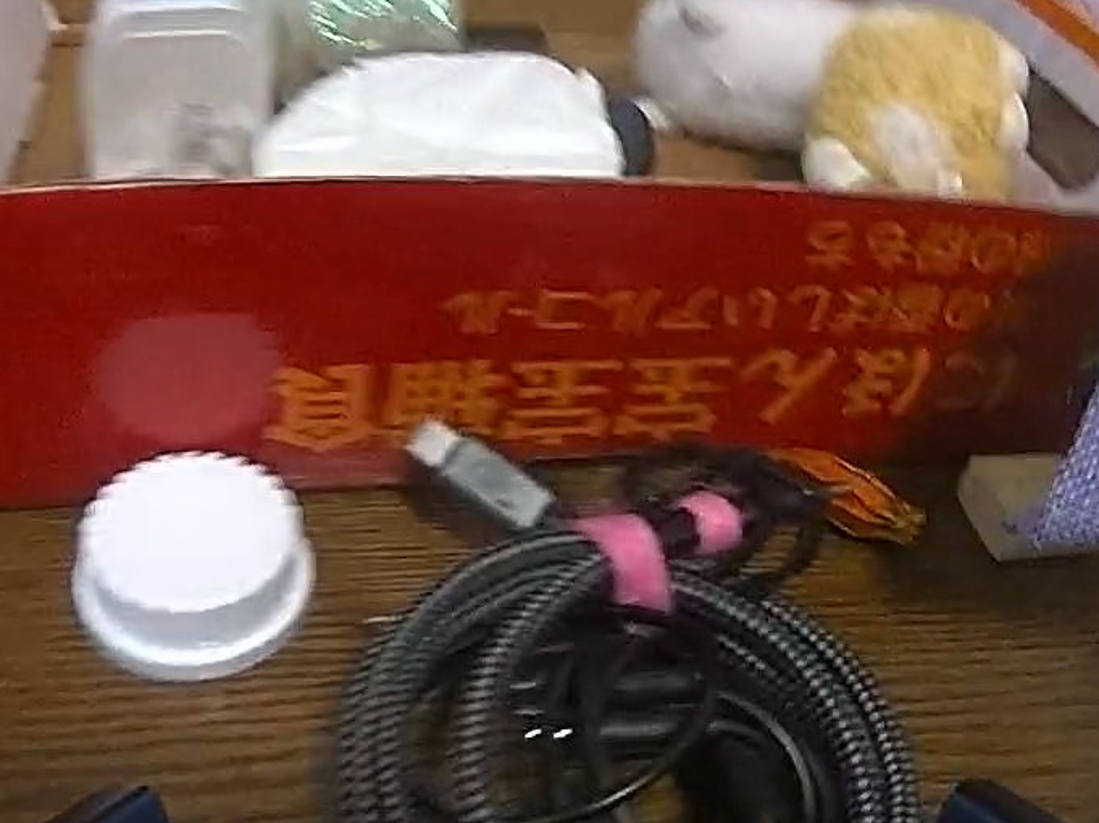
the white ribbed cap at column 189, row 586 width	4 centimeters
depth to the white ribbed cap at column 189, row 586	19 centimeters
